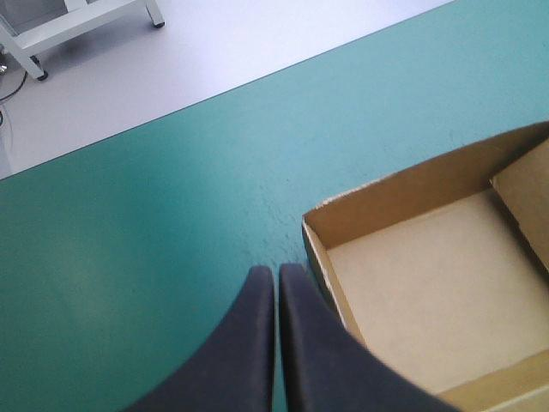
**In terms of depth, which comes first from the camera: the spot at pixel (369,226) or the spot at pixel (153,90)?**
The spot at pixel (369,226)

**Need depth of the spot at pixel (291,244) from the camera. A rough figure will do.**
19 inches

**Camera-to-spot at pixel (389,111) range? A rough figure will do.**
22 inches

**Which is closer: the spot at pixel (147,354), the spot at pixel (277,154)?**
The spot at pixel (147,354)

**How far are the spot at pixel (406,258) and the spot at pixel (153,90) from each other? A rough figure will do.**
39 inches

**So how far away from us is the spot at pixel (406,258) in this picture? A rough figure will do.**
18 inches

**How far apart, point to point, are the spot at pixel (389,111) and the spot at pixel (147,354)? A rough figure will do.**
16 inches

